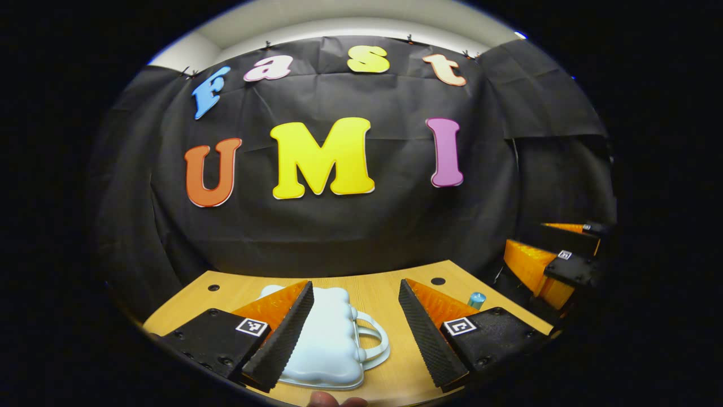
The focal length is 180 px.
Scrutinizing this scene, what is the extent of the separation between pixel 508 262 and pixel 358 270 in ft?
2.180

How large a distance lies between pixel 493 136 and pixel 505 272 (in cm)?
70.3

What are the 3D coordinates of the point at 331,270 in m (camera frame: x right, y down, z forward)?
(-0.103, 0.257, 0.583)

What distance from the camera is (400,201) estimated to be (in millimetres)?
582

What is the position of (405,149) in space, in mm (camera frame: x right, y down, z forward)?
(152, -215, 565)

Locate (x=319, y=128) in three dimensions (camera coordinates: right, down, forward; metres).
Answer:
(-0.134, -0.286, 0.522)

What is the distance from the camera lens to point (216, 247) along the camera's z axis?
1.660ft

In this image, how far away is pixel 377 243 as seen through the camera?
23.28 inches

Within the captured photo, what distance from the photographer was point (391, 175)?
1.862 ft

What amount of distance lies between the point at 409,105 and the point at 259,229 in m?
0.731

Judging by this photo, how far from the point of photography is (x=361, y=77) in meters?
0.520

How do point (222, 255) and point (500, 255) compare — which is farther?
point (500, 255)

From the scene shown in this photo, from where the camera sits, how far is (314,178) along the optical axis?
21.05 inches

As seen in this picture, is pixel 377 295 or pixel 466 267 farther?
pixel 466 267

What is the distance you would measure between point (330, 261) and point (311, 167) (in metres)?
0.355

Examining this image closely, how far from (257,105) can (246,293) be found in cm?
76.2

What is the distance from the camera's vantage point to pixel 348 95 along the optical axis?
0.522m

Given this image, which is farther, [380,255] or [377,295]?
[380,255]

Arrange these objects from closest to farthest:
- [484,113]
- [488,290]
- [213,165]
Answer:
1. [488,290]
2. [213,165]
3. [484,113]

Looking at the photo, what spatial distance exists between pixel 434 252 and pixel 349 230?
1.145ft

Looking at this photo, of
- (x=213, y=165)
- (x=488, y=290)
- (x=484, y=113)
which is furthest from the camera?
(x=484, y=113)

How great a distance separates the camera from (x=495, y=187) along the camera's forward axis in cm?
60.8

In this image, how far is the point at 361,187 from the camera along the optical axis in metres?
0.559
